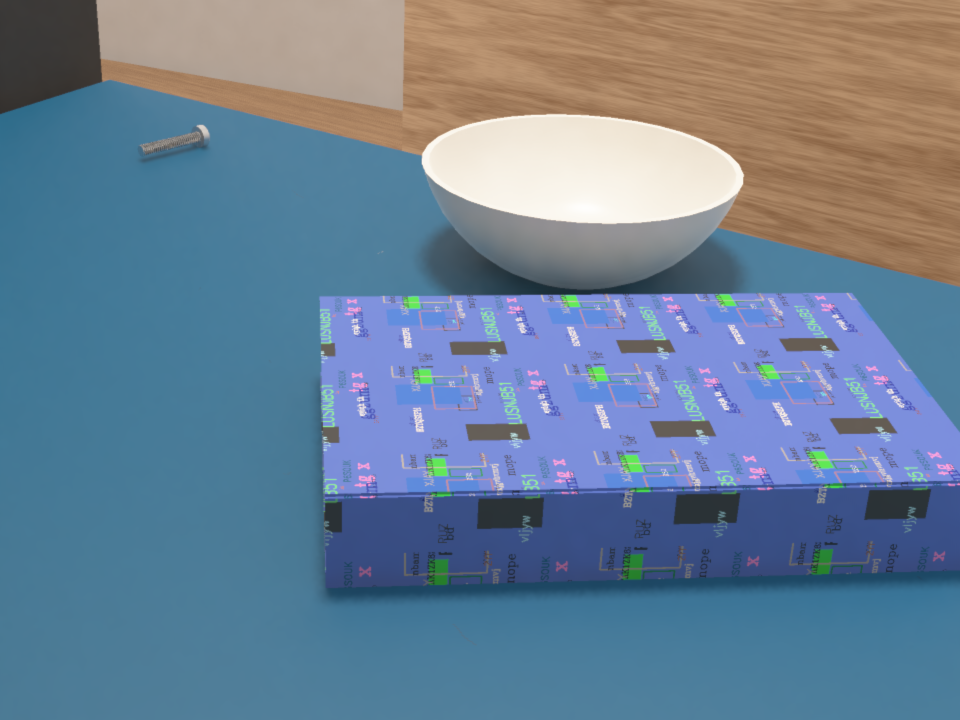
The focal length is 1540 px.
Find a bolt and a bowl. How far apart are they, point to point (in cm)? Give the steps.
Bolt: pixel (193, 137), depth ≈ 79.4 cm
Bowl: pixel (580, 187), depth ≈ 72.3 cm
Difference in the image plane ≈ 19.8 cm
Depth difference = 79.4 − 72.3 = 7.1 cm
Distance = √(difference in the image plane² + depth difference²) = √(19.8² + 7.1²) = 21.0 cm
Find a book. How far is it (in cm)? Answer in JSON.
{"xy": [626, 440], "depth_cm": 47.6}
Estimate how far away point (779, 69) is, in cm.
103.2
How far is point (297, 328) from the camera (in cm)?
61.2
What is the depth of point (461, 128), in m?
0.70
